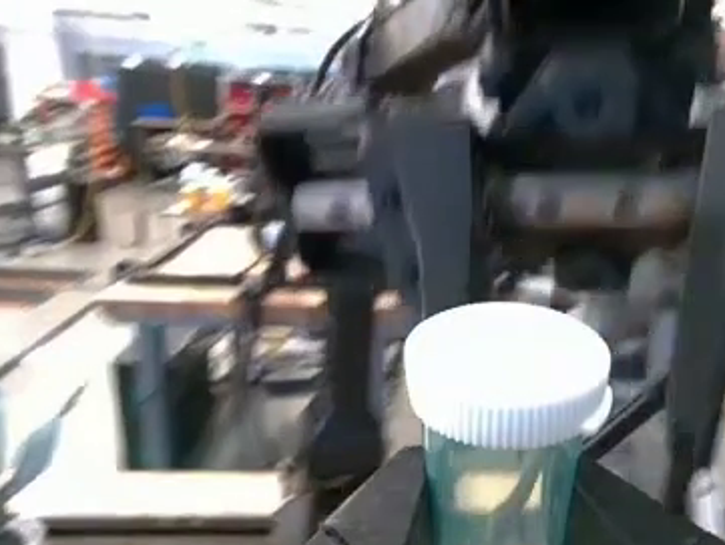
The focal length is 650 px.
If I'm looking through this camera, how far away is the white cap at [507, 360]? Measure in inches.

3.5 inches

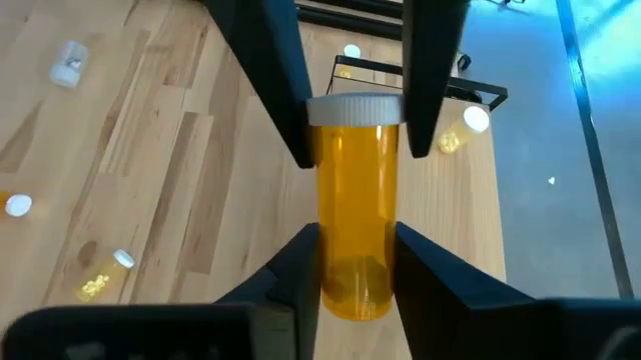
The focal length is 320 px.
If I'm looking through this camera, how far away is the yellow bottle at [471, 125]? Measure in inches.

12.2 inches

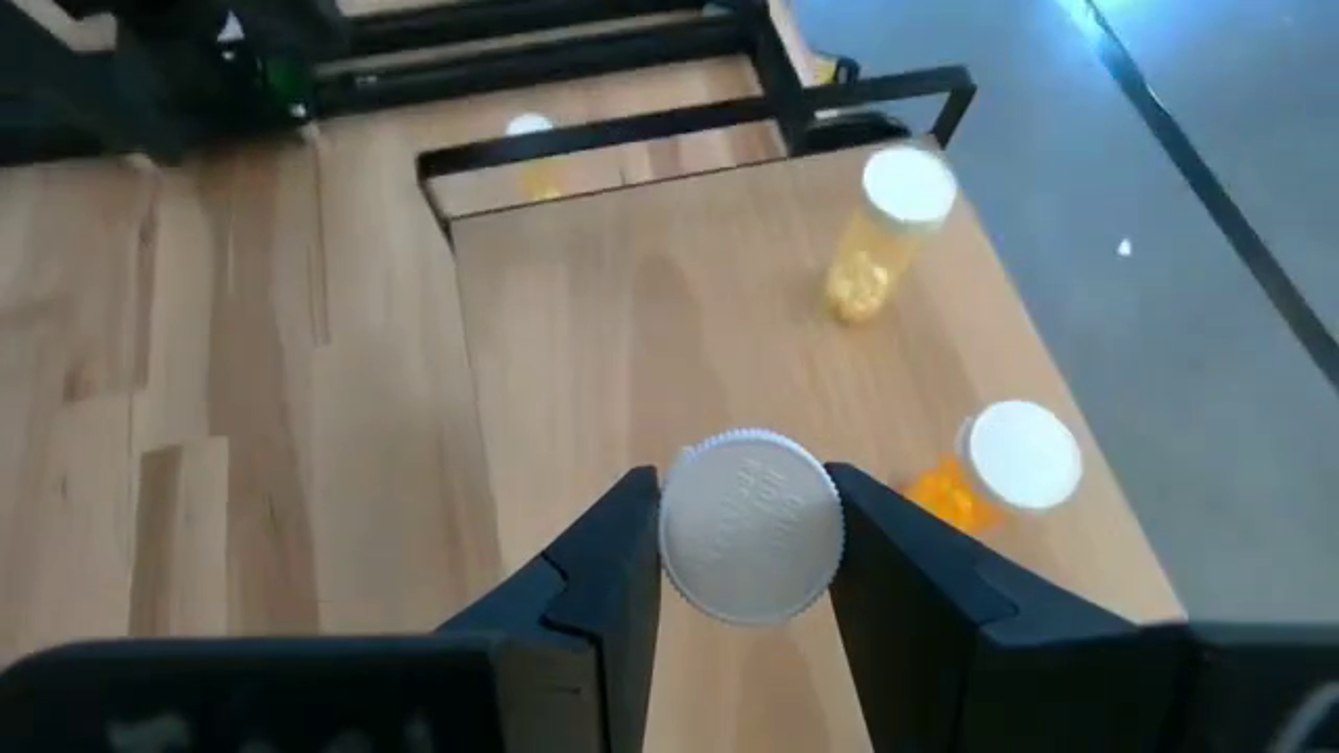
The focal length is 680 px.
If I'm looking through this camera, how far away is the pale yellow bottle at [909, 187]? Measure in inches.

7.4 inches

